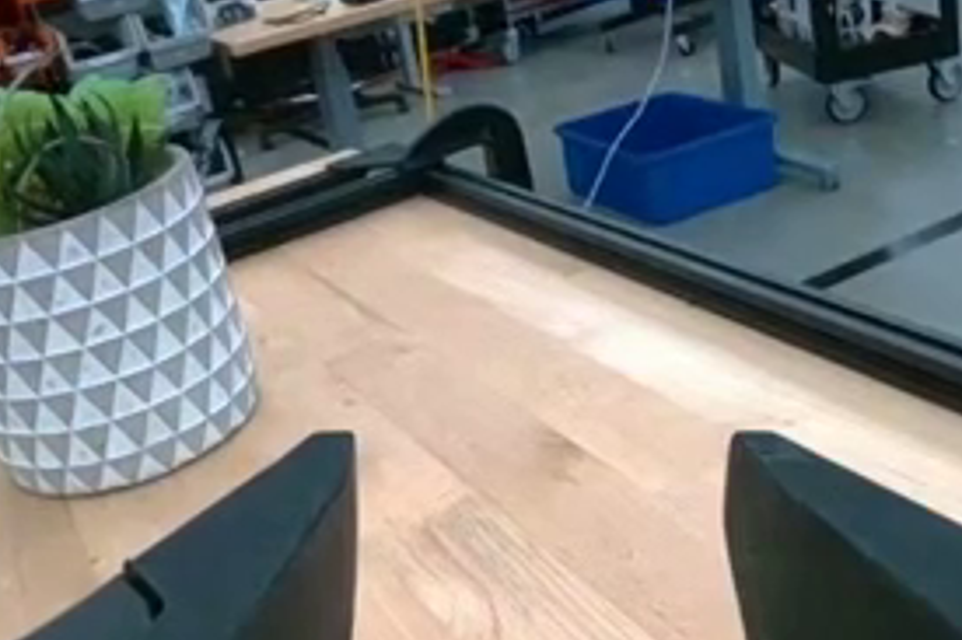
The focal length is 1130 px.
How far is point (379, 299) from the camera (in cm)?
64.2
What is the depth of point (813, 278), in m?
2.346
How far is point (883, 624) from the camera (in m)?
0.075
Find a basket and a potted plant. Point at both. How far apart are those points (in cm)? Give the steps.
Basket: at (690, 166), depth ≈ 278.0 cm
Potted plant: at (61, 243), depth ≈ 45.5 cm
Difference in the image plane ≈ 83.4 cm
Depth difference = 278.0 - 45.5 = 232.5 cm
Total distance = sqrt(difference in the image plane^2 + depth difference^2) = sqrt(83.4^2 + 232.5^2) = 247.0 cm
